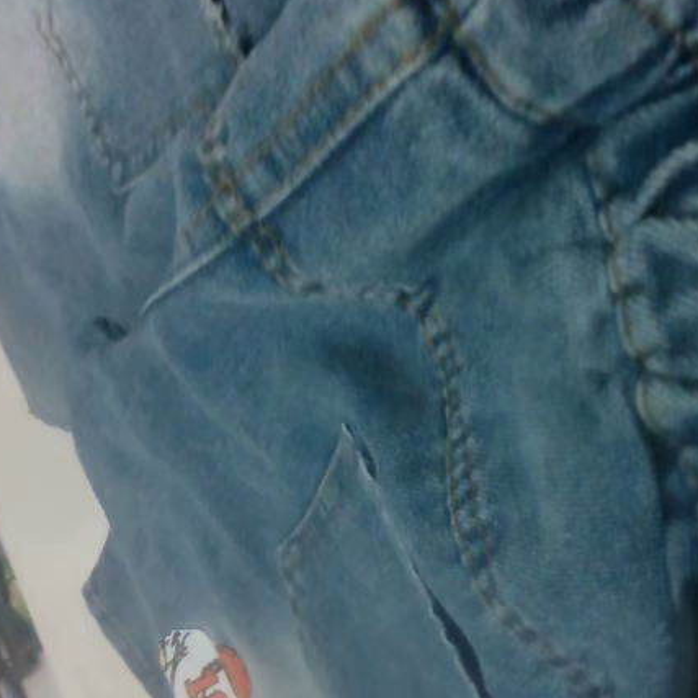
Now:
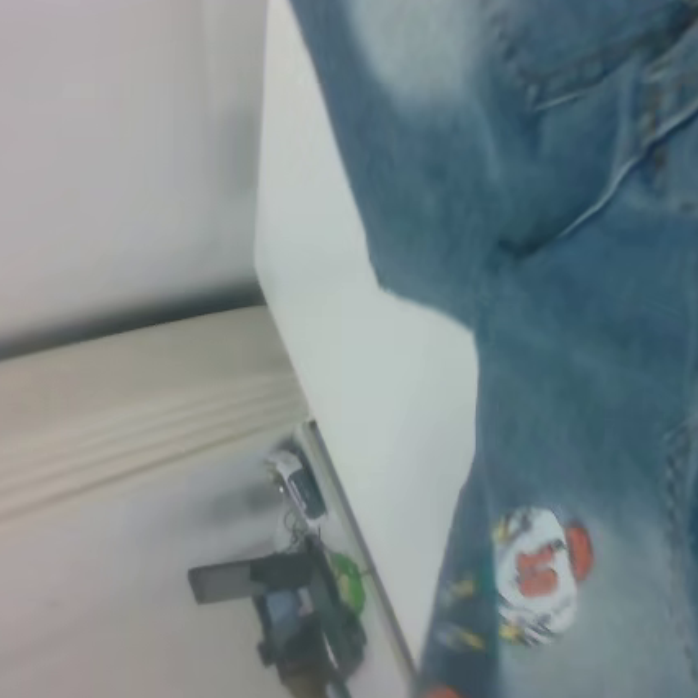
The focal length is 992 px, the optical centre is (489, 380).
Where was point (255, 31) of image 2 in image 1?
out of view
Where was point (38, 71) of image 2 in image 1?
out of view
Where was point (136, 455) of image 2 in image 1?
out of view
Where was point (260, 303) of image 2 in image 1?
out of view
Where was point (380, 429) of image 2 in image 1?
[35, 491]
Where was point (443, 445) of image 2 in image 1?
[102, 538]
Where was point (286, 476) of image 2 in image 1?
out of view
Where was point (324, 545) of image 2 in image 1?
out of view
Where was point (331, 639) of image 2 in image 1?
[4, 639]
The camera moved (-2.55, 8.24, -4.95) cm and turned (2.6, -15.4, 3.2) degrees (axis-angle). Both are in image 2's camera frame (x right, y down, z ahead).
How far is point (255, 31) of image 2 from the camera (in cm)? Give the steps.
Match in image 1: out of view, so can't triangulate
Depth by eye ~ 74.6 cm
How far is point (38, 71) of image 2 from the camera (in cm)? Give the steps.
Match in image 1: out of view, so can't triangulate
Depth by eye ~ 68.6 cm
